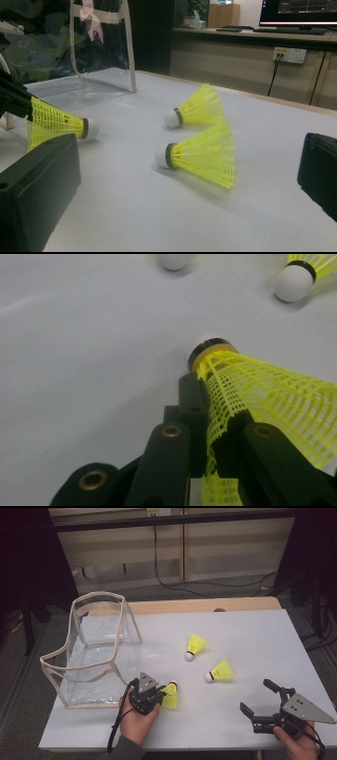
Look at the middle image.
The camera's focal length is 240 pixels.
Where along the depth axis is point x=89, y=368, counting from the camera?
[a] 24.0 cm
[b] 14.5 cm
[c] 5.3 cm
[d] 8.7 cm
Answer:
b
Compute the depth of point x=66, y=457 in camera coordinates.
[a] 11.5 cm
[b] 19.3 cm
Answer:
a
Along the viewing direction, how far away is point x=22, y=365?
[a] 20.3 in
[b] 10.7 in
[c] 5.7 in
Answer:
c
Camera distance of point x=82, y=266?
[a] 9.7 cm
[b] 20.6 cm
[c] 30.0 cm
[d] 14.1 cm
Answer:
b
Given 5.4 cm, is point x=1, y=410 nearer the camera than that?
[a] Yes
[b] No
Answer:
b
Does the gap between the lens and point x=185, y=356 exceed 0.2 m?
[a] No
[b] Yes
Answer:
a
